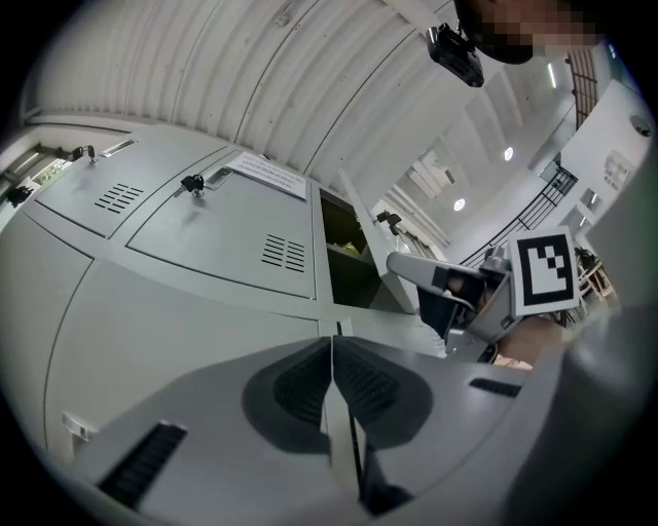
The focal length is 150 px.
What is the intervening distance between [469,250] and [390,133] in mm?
5604

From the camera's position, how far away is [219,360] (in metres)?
0.110

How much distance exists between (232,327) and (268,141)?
158.6cm

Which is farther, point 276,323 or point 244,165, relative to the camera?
point 244,165

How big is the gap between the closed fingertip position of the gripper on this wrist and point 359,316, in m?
0.144

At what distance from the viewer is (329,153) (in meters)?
1.287

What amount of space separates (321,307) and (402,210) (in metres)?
5.033

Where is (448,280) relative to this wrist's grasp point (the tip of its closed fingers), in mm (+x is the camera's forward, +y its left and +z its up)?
(16, -103, 37)

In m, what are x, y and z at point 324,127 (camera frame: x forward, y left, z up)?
(1.099, 0.058, 1.184)

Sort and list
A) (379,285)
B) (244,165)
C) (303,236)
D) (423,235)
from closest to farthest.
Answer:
(303,236) < (244,165) < (379,285) < (423,235)

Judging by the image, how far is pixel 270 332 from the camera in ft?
0.510

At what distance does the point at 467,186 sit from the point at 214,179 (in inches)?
228.33

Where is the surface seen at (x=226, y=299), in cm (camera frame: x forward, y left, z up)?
(14.8, 11.3, -3.9)

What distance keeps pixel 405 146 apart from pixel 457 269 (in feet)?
5.069

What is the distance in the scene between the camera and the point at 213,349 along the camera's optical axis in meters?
0.113

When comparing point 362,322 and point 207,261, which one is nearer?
point 207,261

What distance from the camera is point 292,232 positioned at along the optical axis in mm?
279

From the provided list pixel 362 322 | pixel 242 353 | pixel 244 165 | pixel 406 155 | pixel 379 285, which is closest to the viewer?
pixel 242 353

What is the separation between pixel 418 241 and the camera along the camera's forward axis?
5332 mm

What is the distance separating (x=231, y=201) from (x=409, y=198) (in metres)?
5.038

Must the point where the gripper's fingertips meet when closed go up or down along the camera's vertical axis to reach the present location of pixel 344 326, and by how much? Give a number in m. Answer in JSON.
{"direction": "down", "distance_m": 0.038}

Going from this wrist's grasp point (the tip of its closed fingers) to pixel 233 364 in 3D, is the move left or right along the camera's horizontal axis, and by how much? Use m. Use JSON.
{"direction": "left", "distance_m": 0.055}

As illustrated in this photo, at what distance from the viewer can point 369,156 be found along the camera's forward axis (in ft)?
4.374

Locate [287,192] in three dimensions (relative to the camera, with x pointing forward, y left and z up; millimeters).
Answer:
(354, 107, 174)

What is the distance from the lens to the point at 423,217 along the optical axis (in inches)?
184.83

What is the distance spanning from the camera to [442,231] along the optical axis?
5.023 m

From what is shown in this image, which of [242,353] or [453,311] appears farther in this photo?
[453,311]
